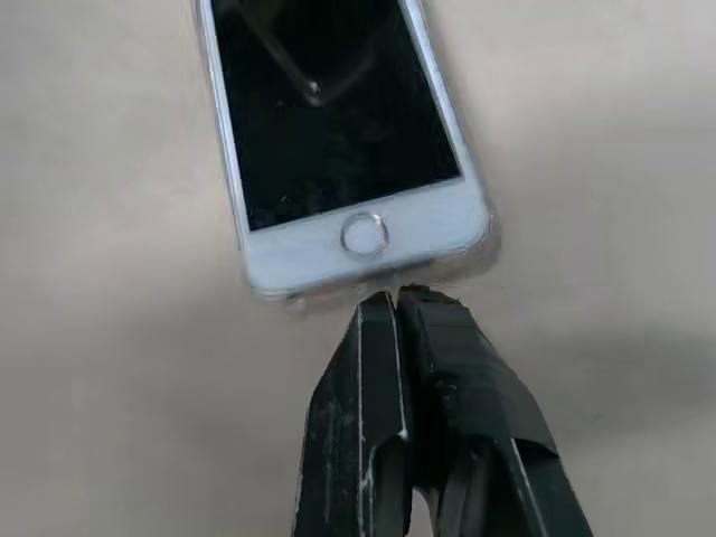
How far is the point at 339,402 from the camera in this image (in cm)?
6.2

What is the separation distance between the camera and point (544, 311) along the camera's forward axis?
0.336 ft

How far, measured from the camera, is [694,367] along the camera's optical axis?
96mm

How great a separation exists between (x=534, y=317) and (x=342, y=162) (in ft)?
0.19

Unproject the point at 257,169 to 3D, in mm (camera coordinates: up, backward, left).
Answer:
(25, -109, 24)

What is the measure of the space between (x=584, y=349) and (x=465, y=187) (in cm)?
4.6

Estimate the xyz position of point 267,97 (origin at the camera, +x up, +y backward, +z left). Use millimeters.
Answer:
(44, -114, 22)

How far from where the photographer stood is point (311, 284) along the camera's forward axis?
0.338ft

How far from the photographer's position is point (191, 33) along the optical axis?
0.12 metres

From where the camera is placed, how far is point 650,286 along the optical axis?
0.10 meters

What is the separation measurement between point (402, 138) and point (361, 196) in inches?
0.71

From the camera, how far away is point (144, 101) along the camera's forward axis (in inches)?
4.86

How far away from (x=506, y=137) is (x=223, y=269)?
80mm

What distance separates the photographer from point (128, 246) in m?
0.12

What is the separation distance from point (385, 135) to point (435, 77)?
0.02 meters

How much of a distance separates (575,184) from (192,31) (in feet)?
0.37

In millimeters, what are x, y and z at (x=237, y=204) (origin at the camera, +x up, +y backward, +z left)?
(16, -108, 28)

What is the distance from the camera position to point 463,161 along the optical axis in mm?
106
